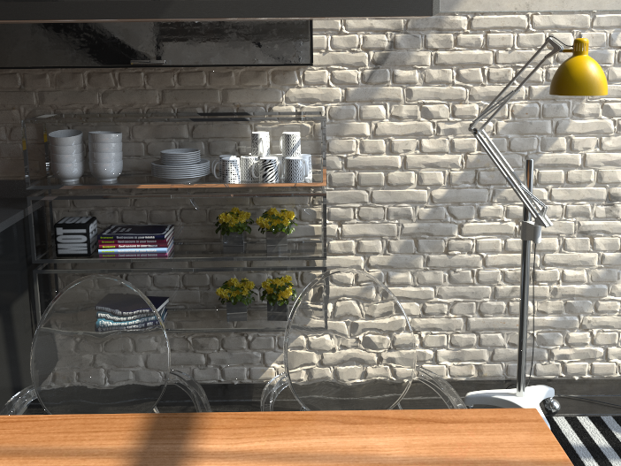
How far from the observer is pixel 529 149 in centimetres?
354

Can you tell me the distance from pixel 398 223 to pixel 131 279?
1264mm

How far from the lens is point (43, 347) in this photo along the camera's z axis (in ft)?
7.03

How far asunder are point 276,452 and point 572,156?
2395 mm

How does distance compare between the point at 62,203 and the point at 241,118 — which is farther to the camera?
the point at 62,203

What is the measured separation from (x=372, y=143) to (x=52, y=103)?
4.73ft

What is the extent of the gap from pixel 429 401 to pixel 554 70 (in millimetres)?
1589

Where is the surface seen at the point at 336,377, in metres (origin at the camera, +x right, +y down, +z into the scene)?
(0.07, 0.41, 2.23)

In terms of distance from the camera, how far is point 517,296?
146 inches

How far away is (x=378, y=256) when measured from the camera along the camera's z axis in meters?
3.65

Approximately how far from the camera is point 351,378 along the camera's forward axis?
2.23 metres

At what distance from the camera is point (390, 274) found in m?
3.67

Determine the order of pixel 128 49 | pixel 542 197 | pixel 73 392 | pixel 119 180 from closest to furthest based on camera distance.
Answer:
pixel 73 392, pixel 128 49, pixel 119 180, pixel 542 197

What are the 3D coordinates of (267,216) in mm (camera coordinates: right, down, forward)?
(-187, -74, 3418)

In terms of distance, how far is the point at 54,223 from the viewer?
3.57 m

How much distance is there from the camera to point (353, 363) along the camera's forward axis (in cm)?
223

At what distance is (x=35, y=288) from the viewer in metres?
3.35

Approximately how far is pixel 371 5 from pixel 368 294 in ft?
4.03

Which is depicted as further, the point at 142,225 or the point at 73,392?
the point at 142,225

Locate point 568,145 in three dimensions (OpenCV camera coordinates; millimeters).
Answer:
(1171, -398, 3547)

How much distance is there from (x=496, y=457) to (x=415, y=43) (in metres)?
2.20

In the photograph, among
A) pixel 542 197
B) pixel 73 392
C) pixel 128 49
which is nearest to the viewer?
pixel 73 392
